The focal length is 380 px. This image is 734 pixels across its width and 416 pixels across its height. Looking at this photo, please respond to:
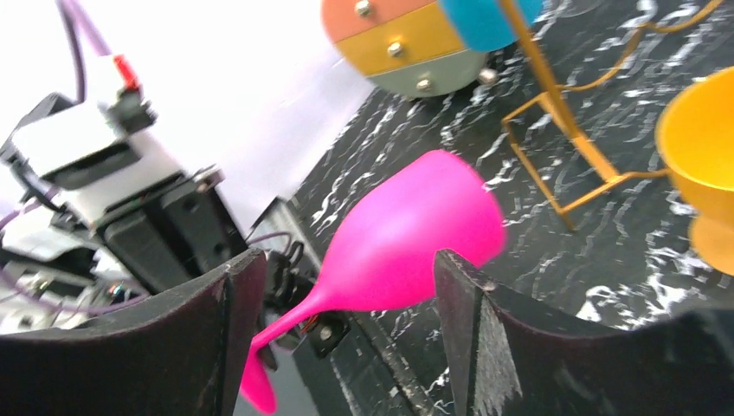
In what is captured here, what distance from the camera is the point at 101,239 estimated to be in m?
0.209

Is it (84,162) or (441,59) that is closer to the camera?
(84,162)

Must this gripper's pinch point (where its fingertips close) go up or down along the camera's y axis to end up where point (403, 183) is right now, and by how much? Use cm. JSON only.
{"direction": "up", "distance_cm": 3.5}

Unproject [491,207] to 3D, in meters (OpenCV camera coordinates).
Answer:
(0.070, -0.002, 0.214)

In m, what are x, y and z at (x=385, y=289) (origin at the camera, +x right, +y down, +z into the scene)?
(0.010, 0.044, 0.213)

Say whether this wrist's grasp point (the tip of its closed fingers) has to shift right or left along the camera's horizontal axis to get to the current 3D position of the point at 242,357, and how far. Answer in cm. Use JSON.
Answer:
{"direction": "left", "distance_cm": 3.4}

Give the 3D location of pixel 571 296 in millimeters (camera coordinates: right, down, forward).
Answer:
(205, 85, 375)

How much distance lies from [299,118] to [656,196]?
61.2cm

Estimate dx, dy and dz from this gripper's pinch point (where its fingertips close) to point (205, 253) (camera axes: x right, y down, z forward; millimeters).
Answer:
(-90, 7, 76)

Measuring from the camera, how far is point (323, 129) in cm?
80.2

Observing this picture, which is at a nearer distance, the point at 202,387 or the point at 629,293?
the point at 202,387

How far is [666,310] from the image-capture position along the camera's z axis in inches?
12.69

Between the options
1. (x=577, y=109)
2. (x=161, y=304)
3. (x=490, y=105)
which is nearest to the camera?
(x=161, y=304)

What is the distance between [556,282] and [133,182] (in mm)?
386

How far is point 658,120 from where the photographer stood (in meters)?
0.393

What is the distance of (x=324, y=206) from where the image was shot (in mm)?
716

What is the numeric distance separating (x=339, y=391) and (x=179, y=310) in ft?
1.574

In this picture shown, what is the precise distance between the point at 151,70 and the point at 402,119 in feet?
1.408

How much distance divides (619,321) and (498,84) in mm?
366

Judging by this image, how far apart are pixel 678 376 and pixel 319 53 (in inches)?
30.15

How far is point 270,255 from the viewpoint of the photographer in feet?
1.751

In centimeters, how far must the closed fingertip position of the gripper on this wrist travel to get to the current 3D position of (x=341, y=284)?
7.1

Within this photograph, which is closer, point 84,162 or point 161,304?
point 161,304

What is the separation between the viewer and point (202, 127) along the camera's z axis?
0.693 metres

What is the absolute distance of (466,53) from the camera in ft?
1.632

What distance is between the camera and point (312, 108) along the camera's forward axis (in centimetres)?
77.1

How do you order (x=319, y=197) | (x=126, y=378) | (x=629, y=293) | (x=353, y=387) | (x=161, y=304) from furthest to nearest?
(x=319, y=197), (x=353, y=387), (x=629, y=293), (x=161, y=304), (x=126, y=378)
